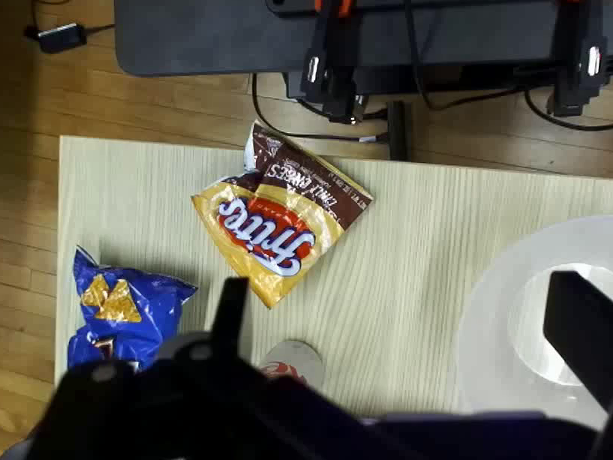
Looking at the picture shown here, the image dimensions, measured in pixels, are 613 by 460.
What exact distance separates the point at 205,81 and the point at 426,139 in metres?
0.519

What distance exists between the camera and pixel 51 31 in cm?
134.1

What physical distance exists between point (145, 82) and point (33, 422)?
3.168 feet

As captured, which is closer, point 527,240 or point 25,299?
point 527,240

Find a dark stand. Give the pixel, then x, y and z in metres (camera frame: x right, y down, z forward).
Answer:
(201, 22), at (-0.091, -0.181, 0.480)

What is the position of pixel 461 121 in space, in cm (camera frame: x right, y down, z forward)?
(31.5, -21.9, 113.0)

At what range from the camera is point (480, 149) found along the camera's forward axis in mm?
1127

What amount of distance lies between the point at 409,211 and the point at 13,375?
1.394 m

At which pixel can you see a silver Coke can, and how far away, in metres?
[295,361], 0.468 metres

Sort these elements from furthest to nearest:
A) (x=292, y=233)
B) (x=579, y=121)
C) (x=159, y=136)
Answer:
(x=159, y=136) → (x=579, y=121) → (x=292, y=233)

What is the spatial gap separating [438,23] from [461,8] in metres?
0.020

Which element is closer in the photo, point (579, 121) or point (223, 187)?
point (223, 187)

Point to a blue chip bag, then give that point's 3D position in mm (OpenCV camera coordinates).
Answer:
[125,307], at (-165, 71, 498)

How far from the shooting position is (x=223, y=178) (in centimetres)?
48.0

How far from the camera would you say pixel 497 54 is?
0.434m

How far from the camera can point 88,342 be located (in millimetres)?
519

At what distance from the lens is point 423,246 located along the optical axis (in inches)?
18.81

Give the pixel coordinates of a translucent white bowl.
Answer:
[487, 338]

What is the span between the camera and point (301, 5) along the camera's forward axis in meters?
0.453

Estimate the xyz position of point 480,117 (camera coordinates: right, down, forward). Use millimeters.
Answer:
(350, -226, 1122)

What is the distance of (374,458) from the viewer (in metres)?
0.077
